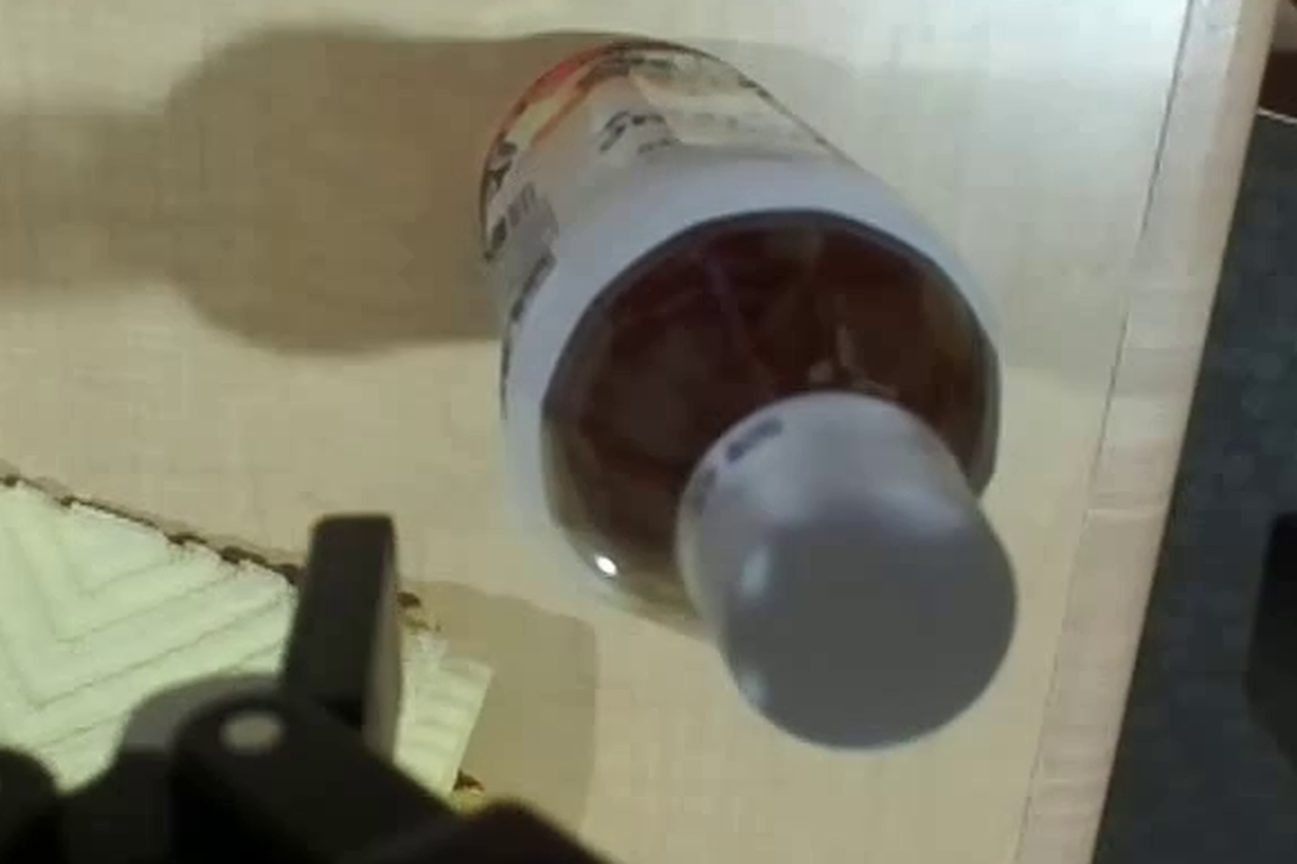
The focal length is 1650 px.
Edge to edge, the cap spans 3.0 cm.
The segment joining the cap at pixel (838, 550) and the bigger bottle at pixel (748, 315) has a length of 4.1 cm.
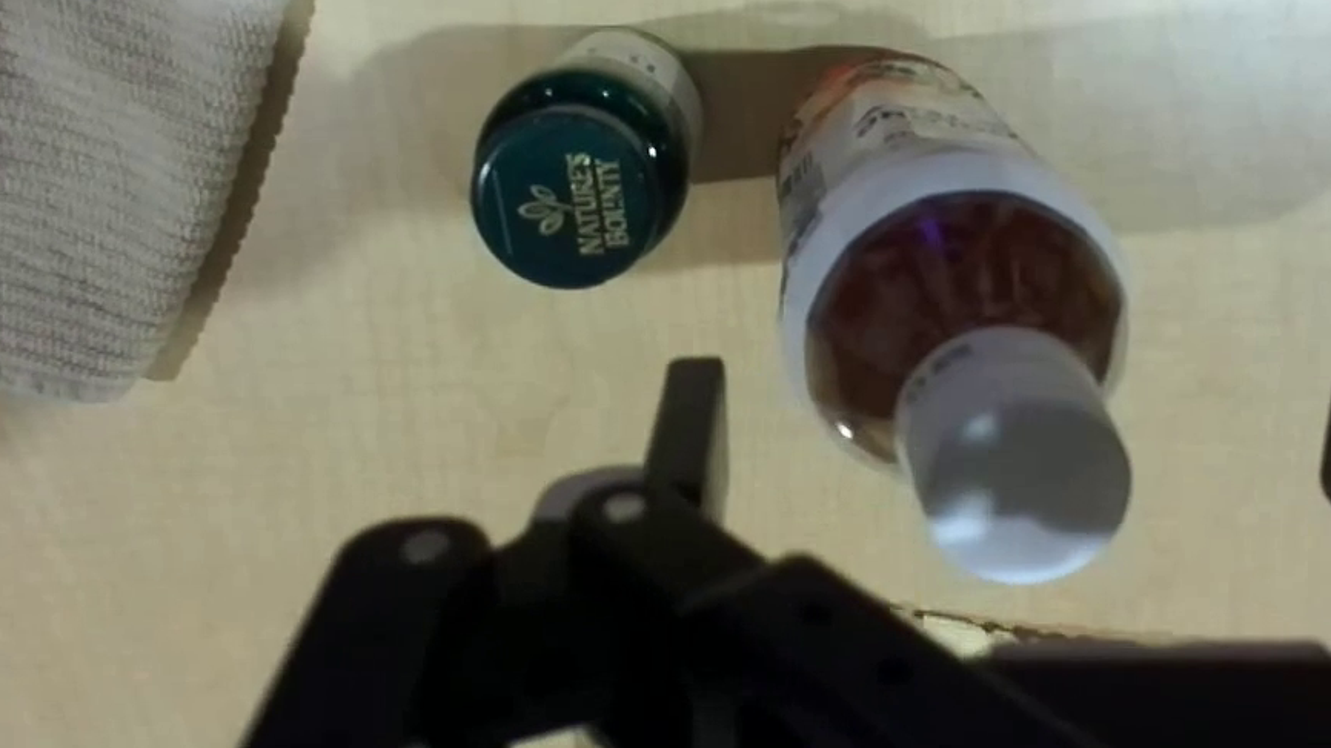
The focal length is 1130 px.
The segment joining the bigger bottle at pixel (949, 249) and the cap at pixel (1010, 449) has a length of 4.6 cm.
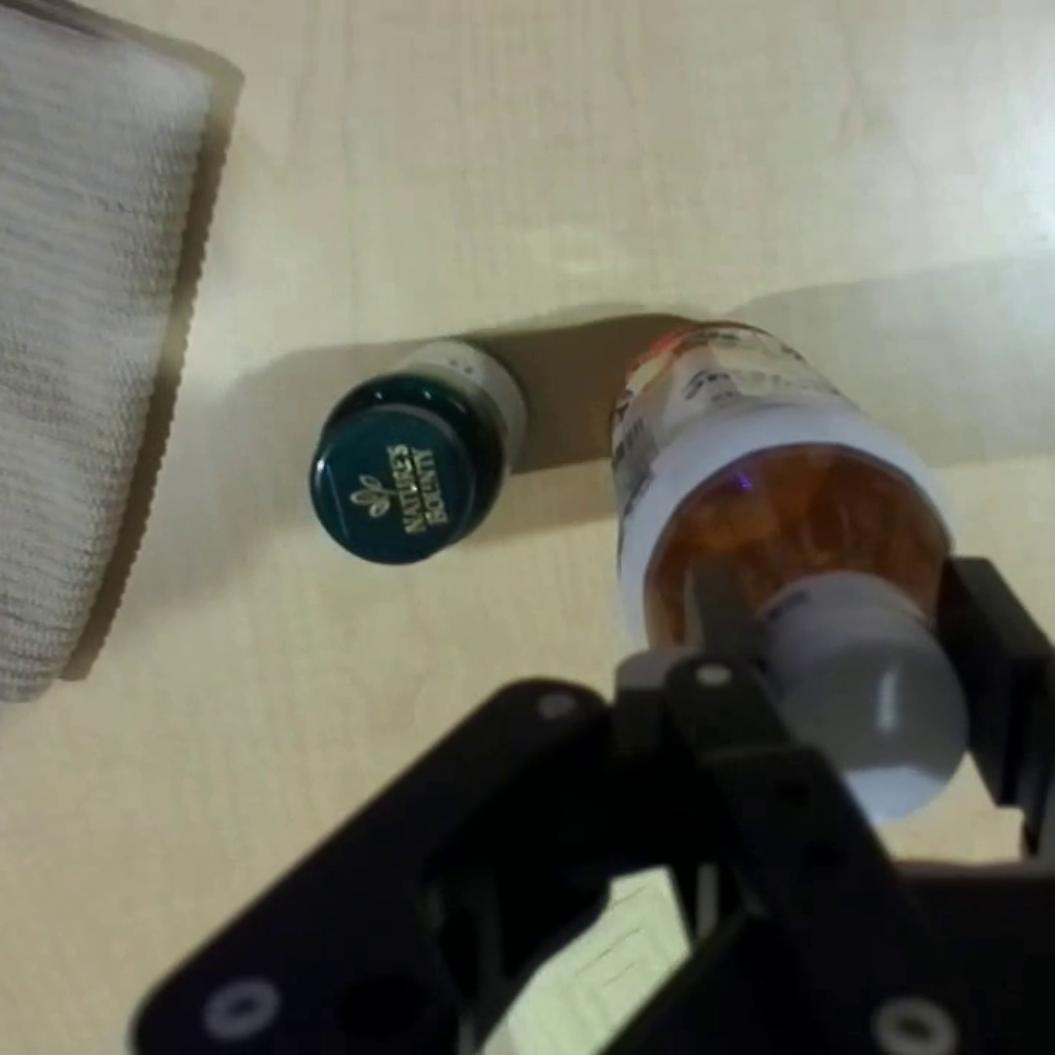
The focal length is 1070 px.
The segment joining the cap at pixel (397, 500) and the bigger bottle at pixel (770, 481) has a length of 11.2 cm.
